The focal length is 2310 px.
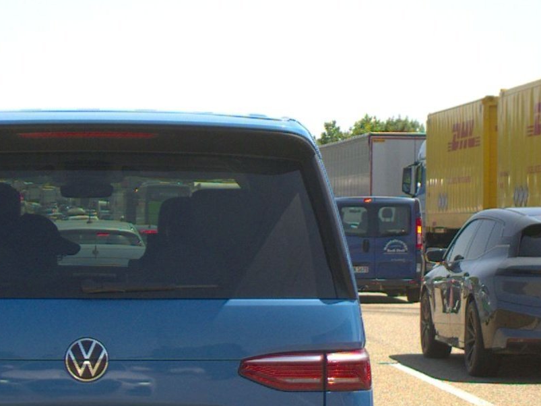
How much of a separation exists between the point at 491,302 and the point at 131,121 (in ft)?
53.1

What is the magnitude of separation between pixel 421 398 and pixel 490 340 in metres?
3.13

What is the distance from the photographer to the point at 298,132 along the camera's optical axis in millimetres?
7393

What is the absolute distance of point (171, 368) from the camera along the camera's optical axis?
6835 millimetres

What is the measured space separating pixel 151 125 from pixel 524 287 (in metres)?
15.1

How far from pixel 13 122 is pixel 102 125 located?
0.28 meters

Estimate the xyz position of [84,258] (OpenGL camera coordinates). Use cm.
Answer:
(-59, -18, -734)

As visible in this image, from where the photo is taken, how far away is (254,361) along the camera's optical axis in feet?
22.5

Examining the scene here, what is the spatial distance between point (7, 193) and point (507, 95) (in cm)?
4030

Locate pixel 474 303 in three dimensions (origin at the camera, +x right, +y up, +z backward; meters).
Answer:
(2.13, -1.04, -24.30)

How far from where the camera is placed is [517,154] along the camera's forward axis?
4688 centimetres

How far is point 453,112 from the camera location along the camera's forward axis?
54123mm

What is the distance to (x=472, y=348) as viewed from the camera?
25855 millimetres

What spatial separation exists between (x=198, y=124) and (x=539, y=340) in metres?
15.2

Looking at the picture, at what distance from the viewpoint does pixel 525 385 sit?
22.2 metres

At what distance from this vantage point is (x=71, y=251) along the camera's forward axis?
693cm

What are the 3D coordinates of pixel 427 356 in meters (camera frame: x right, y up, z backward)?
(1.79, -1.74, -26.53)

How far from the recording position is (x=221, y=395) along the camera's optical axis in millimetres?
6882
